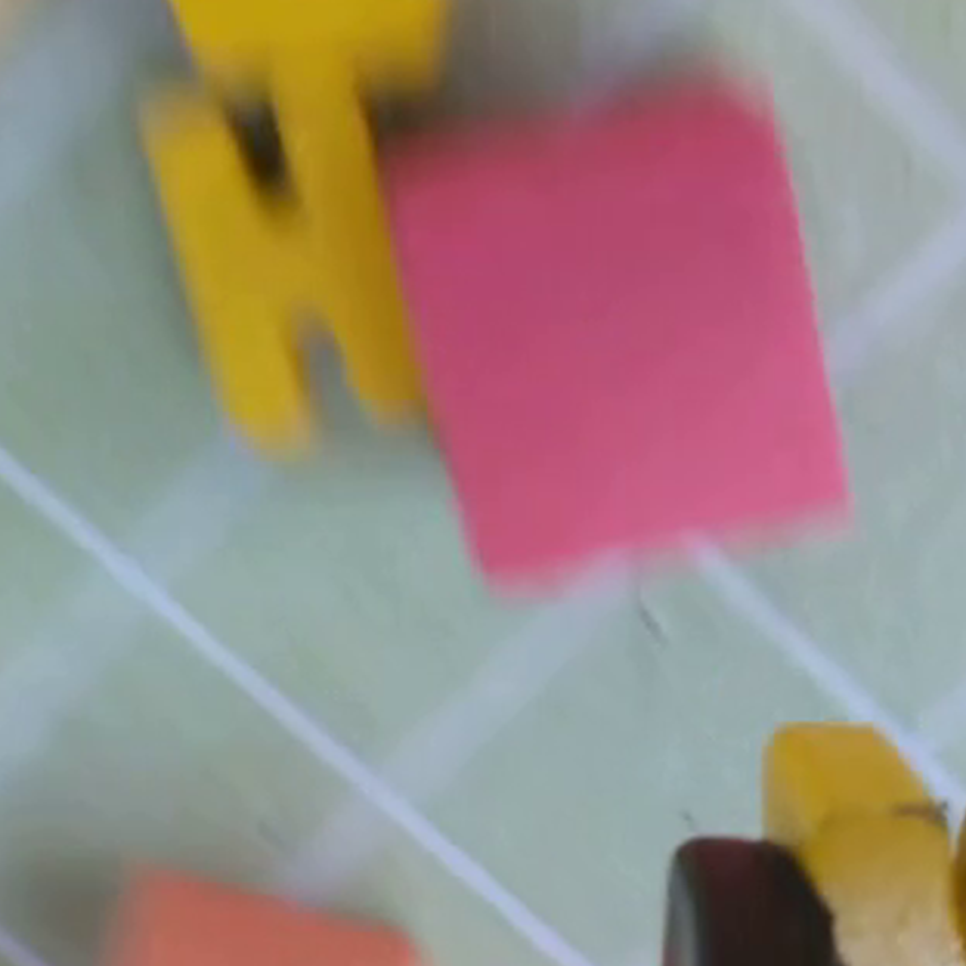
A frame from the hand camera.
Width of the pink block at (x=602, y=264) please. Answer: approximately 3.6cm
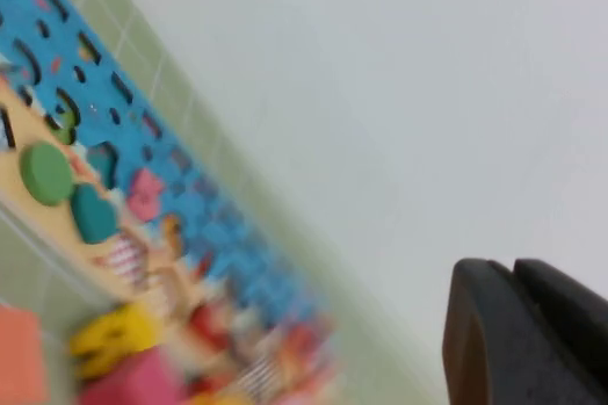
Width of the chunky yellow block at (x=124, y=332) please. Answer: approximately 2.3cm
